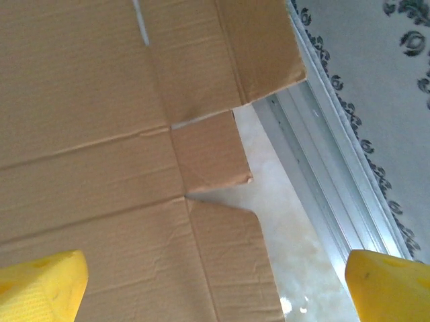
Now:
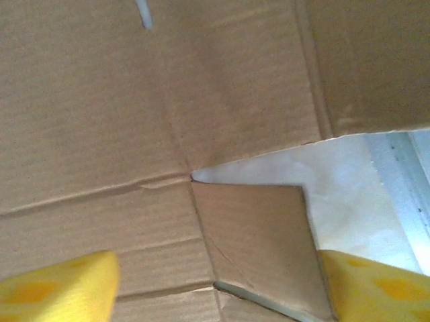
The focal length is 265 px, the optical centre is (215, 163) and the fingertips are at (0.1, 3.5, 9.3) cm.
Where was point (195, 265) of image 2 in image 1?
[173, 184]
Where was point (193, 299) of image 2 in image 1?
[171, 207]
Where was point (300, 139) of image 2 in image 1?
[231, 105]
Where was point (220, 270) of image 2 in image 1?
[189, 183]
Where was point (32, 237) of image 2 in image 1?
[66, 175]
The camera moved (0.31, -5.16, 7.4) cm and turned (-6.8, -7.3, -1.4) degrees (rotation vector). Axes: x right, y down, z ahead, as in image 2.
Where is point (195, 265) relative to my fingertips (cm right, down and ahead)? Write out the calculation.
Match in image 1: (173, 184)
Lens distortion: small
Without the rotation = (173, 184) rotated by (6.8, 7.3, 1.4) degrees = (207, 152)
Shift in y = 152 - 265 = -113 px
Pixels from centre = 152 - 163 = -11 px
Depth = (focal length * move down - pixels from centre * move ahead) / shift = (265 * (-5.16) - (-11) * 7.4) / (-113) = (-1367.4 - (-81.4)) / (-113) = -1286 / (-113) = 11.4 cm
Right of the camera = (x - centre x) * depth / focal length = (195 - 215) * 11.4 / 265 = -0.9 cm
Down from the camera = (y - centre y) * depth / focal length = (265 - 163) * 11.4 / 265 = 4.4 cm
From the fingertips = (right, down, depth) - fingertips = (-0.9, 4.4, 11.4) - (0.1, 3.5, 9.3) = (-1.0, 0.9, 2.1) cm
Between the fingers? maybe
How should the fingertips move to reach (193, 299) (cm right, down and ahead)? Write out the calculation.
Match in image 1: (171, 207)
Lens distortion: small
Without the rotation = (171, 207) rotated by (6.8, 7.3, 1.4) degrees = (205, 174)
Shift in y = 174 - 299 = -125 px
Pixels from centre = 174 - 163 = 11 px
Depth = (focal length * move down - pixels from centre * move ahead) / shift = (265 * (-5.16) - 11 * 7.4) / (-125) = (-1367.4 - 81.4) / (-125) = -1448.8 / (-125) = 11.6 cm
Right of the camera = (x - centre x) * depth / focal length = (193 - 215) * 11.6 / 265 = -1.0 cm
Down from the camera = (y - centre y) * depth / focal length = (299 - 163) * 11.6 / 265 = 6.0 cm
From the fingertips = (right, down, depth) - fingertips = (-1.0, 6.0, 11.6) - (0.1, 3.5, 9.3) = (-1.1, 2.5, 2.3) cm
Between the fingers? no
